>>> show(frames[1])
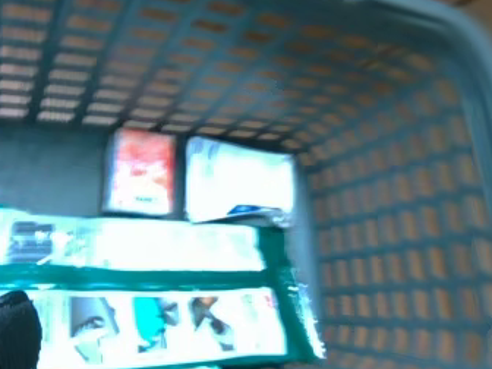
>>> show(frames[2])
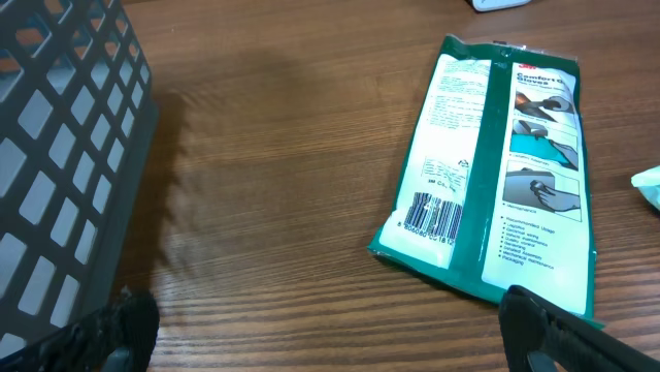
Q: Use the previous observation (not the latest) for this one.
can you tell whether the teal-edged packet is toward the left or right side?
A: Left.
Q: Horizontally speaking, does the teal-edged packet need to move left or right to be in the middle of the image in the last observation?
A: Left.
